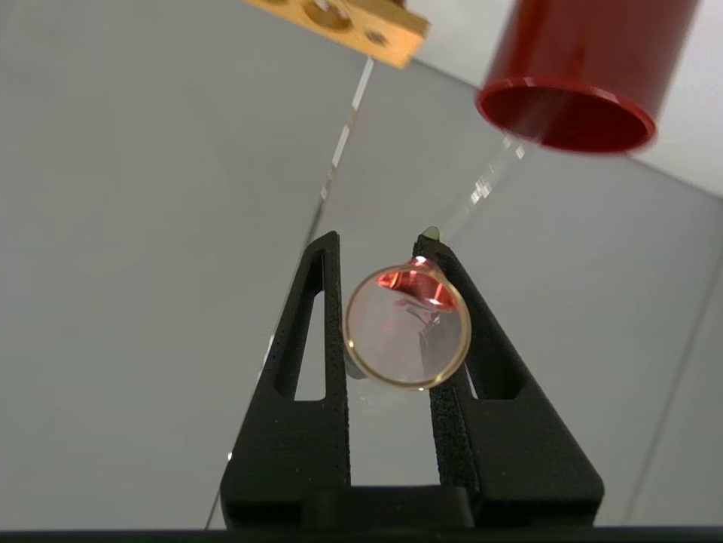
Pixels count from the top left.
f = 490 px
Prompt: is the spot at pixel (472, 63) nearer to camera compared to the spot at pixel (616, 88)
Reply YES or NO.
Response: NO.

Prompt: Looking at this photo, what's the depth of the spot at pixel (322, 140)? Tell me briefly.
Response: Estimated at 41.9 centimeters.

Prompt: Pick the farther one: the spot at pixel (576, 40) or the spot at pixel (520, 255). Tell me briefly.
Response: Probably the spot at pixel (520, 255).

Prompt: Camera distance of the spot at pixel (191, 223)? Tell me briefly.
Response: 40.6 centimeters or so.

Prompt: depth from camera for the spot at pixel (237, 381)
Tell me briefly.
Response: Approximately 43.1 centimeters.

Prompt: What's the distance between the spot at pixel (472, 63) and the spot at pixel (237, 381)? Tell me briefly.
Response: Somewhere around 33.8 centimeters.

